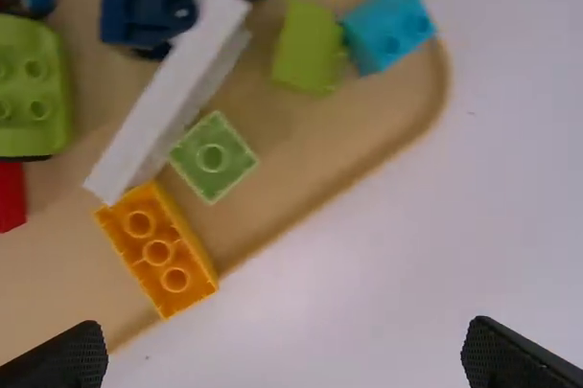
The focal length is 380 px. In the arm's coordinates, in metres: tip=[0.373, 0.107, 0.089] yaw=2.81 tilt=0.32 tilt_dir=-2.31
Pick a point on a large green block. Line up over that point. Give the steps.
Large green block: pixel (17, 137)
Where the gripper would land: (258, 234)
Gap right in the image ≈ -0.104 m
Gap up in the image ≈ 0.053 m
Image right, in the arm's axes = (cos(yaw), sin(yaw)) = (cos(2.81), sin(2.81)) = (-0.946, 0.326)
Image up, in the arm's axes = (-sin(yaw), cos(yaw)) = (-0.326, -0.946)
Move = gap right × image right + gap up × image up = -0.104 × (-0.946, 0.326) + 0.053 × (-0.326, -0.946) = (0.081, -0.084) m
New position = tip + move = (0.373, 0.107) + (0.081, -0.084) = (0.454, 0.023) m
Length of the move = √(0.081² + (-0.084)²) = 0.117 m
Lined up before moving (within 0.02 m)? 0.117 ≥ 0.02, so no
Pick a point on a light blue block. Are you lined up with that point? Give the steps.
Light blue block: pixel (377, 21)
Where the gripper would land: (258, 234)
Gap right in the image ≈ 0.053 m
Gap up in the image ≈ 0.104 m
Image right, in the arm's axes = (cos(yaw), sin(yaw)) = (cos(2.81), sin(2.81)) = (-0.946, 0.326)
Image up, in the arm's axes = (-sin(yaw), cos(yaw)) = (-0.326, -0.946)
Move = gap right × image right + gap up × image up = 0.053 × (-0.946, 0.326) + 0.104 × (-0.326, -0.946) = (-0.084, -0.081) m
New position = tip + move = (0.373, 0.107) + (-0.084, -0.081) = (0.289, 0.026) m
Length of the move = √((-0.084)² + (-0.081)²) = 0.117 m
Lined up (within 0.02 m)? 0.117 ≥ 0.02, so no
